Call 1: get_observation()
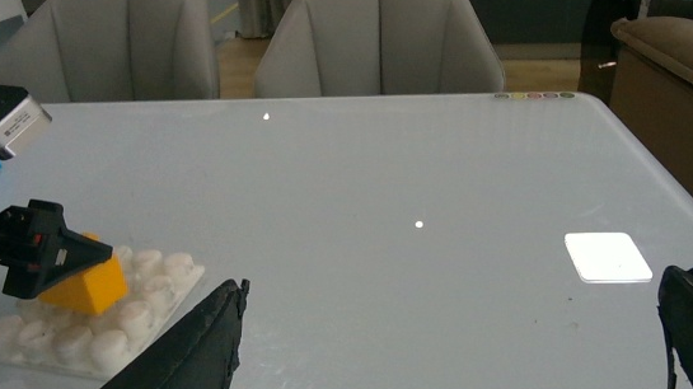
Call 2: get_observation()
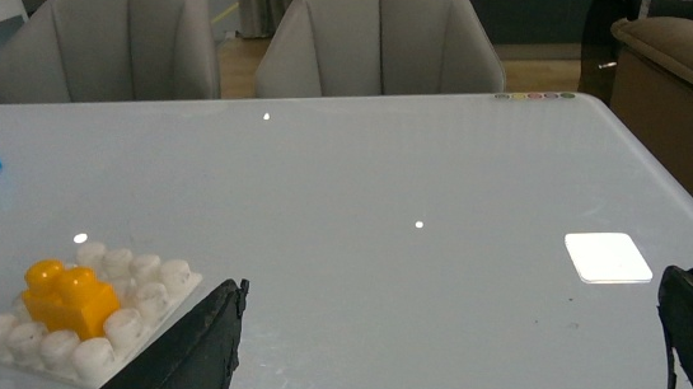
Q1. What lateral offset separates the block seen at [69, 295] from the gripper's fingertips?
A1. 25.0 centimeters left

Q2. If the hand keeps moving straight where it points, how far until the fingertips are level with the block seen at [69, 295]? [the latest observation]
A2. 20.4 centimeters

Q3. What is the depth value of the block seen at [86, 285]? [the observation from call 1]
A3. 38.0 centimeters

